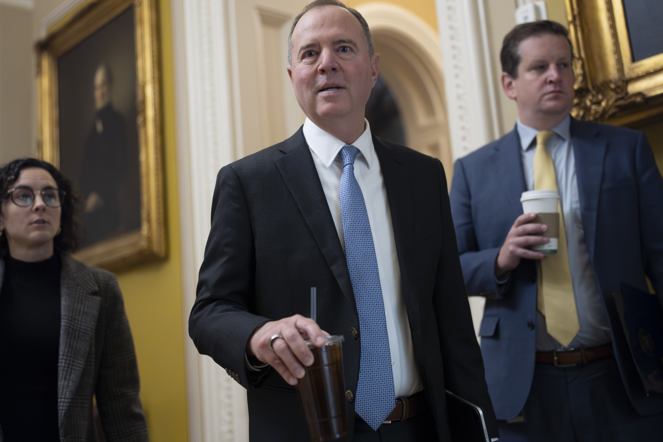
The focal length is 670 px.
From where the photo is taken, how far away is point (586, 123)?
237 centimetres

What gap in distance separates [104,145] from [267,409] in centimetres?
442

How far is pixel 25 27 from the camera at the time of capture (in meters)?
6.65

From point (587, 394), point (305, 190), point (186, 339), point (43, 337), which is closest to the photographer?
point (305, 190)

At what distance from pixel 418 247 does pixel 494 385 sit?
0.80 metres

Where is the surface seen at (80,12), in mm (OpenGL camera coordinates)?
(-2117, 1762, -5725)

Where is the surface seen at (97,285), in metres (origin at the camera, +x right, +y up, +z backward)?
(-0.92, -0.25, -2.66)

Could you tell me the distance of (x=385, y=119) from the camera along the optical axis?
733 cm

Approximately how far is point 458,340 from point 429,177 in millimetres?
436

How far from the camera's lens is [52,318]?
2.51m

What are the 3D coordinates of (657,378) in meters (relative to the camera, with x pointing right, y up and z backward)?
(0.99, -0.48, -2.03)

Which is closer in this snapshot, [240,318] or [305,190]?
[240,318]

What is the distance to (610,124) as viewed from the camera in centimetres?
252

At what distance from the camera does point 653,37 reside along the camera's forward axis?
8.44 feet

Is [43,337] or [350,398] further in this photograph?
[43,337]

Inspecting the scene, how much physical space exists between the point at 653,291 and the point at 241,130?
275 centimetres

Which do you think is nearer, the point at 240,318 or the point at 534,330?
the point at 240,318

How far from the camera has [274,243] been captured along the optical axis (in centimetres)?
157

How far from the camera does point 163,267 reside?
4825mm

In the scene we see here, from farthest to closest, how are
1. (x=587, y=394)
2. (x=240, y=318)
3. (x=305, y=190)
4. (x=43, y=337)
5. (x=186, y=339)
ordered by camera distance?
1. (x=186, y=339)
2. (x=43, y=337)
3. (x=587, y=394)
4. (x=305, y=190)
5. (x=240, y=318)

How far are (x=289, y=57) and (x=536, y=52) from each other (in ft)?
3.31

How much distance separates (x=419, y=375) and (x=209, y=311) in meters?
0.51

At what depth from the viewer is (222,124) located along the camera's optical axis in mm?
4529
